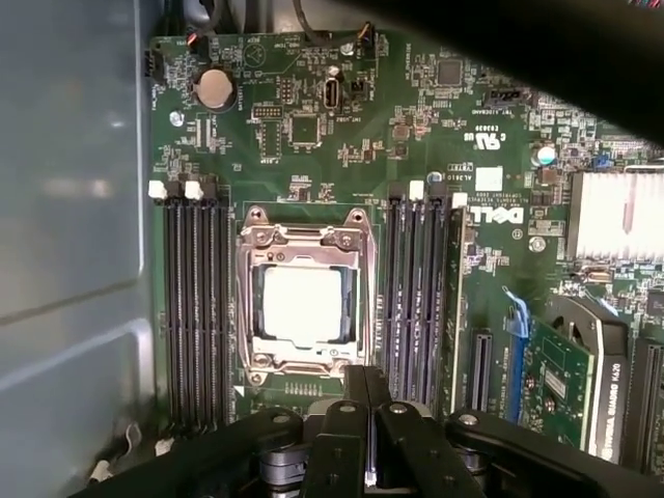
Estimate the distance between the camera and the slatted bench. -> I can't spot any slatted bench.
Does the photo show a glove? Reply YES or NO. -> NO
distance camera the metal-framed motherboard socket -> Around 0.219 metres
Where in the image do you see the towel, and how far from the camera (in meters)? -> I can't see the towel here.
Find the depth of the surface at column 261, row 125. -> Around 0.219 metres
